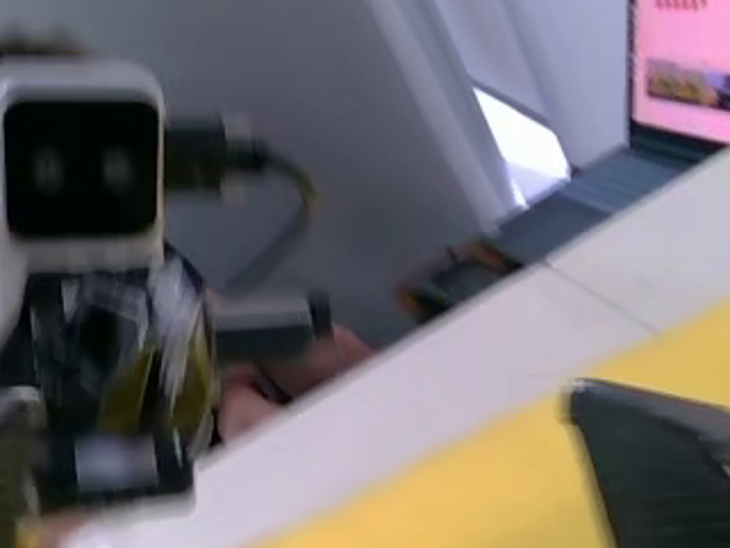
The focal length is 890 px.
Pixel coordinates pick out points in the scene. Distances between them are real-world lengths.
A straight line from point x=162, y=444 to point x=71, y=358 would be 3.7 centimetres long.
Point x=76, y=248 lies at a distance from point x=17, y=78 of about 4.8 centimetres.
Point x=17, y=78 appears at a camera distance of 22.8 centimetres.
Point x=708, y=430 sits 8.3 centimetres from the camera.
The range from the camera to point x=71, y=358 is 22.4 centimetres.
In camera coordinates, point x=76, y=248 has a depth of 23.5 centimetres.
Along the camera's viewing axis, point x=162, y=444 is 20.9 centimetres out.
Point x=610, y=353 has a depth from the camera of 55.2 centimetres.
